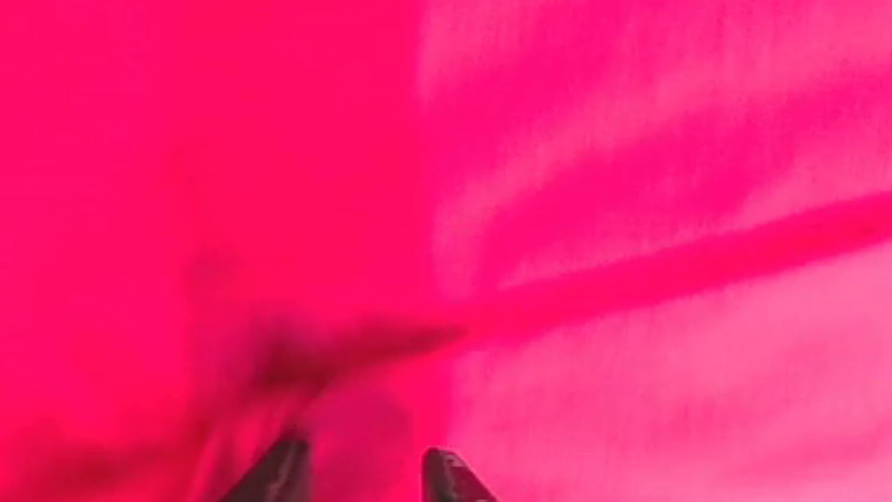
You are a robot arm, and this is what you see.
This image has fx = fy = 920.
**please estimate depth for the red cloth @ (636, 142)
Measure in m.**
0.133

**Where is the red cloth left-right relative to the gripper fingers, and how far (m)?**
0.040 to the right

